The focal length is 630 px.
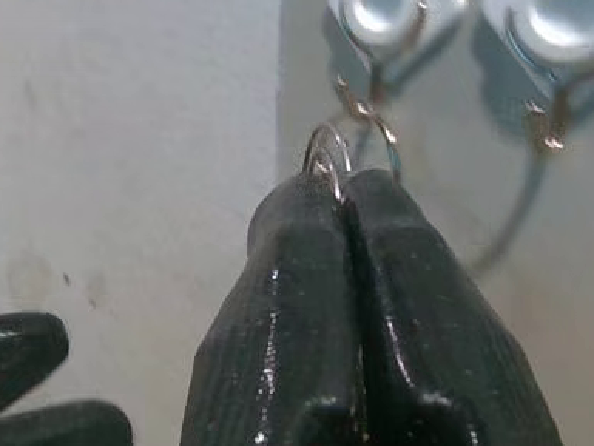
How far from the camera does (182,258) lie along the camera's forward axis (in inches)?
12.19

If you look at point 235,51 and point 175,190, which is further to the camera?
point 175,190

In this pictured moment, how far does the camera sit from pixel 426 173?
0.658ft

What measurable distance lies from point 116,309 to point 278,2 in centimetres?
21.0

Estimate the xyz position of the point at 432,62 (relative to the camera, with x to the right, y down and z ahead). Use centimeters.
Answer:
(4.2, -5.0, 19.1)

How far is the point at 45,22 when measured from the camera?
1.207ft

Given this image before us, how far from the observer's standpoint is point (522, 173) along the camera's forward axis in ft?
0.582

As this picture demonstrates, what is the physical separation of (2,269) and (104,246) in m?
0.160

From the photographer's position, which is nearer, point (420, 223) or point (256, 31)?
point (420, 223)

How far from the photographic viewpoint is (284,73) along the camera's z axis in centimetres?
23.9

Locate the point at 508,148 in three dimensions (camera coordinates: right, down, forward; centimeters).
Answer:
(6.1, -2.2, 17.9)

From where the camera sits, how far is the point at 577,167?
0.543 feet

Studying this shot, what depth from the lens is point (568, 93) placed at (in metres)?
0.161

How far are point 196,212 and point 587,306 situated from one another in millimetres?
179

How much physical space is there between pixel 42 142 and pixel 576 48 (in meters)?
0.337

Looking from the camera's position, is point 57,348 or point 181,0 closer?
point 57,348

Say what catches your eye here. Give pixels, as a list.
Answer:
- key ring (329, 155)

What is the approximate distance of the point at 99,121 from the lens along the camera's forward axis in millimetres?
343
